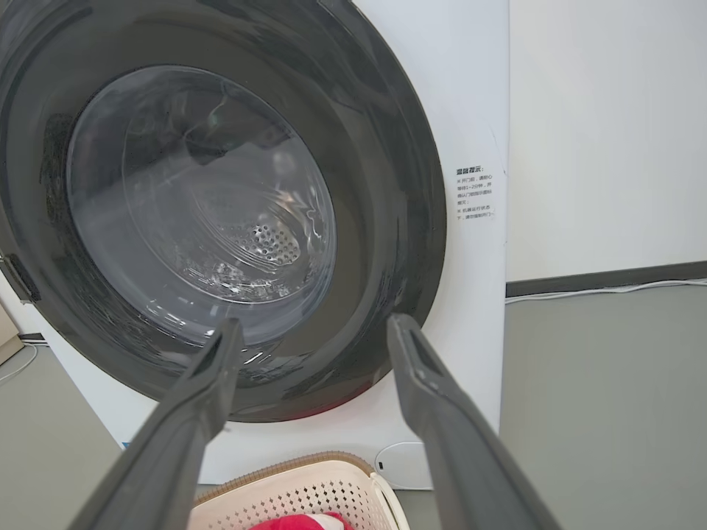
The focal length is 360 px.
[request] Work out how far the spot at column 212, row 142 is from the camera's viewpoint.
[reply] ~348 millimeters
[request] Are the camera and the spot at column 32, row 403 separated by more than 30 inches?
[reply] yes
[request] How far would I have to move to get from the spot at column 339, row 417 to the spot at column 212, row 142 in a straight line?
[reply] ~365 millimeters
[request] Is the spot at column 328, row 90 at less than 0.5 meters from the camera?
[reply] yes
